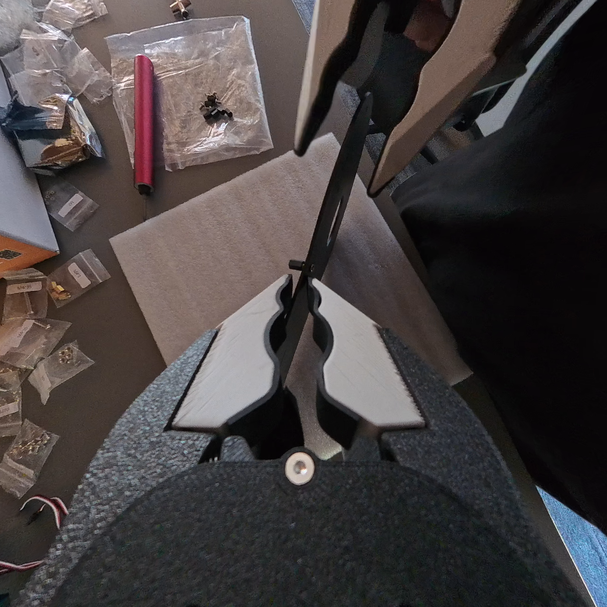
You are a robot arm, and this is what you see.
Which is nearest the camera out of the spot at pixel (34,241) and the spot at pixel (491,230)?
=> spot at pixel (491,230)
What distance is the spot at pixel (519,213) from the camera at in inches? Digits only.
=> 7.0
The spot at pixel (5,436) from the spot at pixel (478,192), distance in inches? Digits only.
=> 19.8
